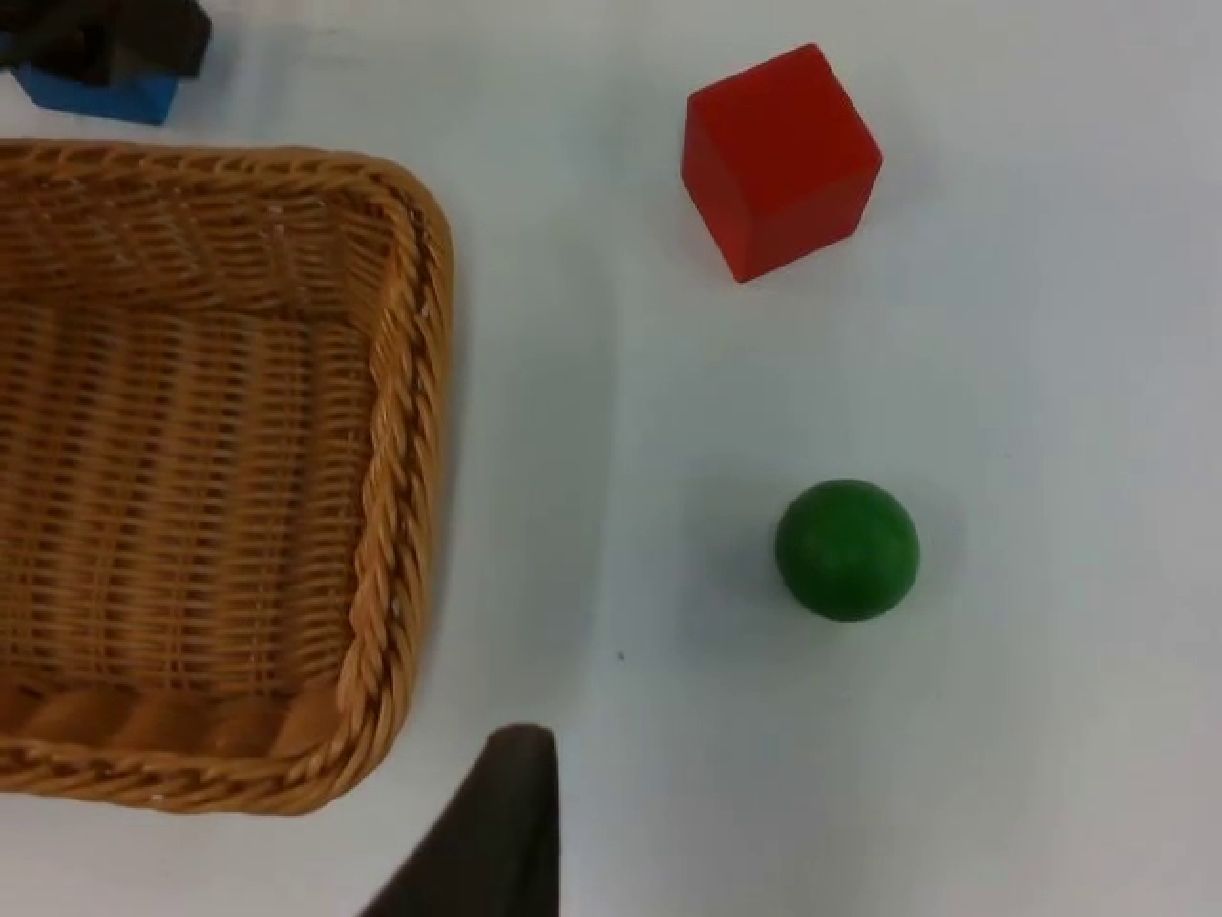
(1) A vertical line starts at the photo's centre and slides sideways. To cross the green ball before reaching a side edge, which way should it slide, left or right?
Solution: right
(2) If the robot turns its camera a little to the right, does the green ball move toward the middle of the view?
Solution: yes
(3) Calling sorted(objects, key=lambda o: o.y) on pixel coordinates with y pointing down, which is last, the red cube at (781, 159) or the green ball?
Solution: the green ball
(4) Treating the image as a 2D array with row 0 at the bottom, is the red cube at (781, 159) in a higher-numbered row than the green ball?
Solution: yes
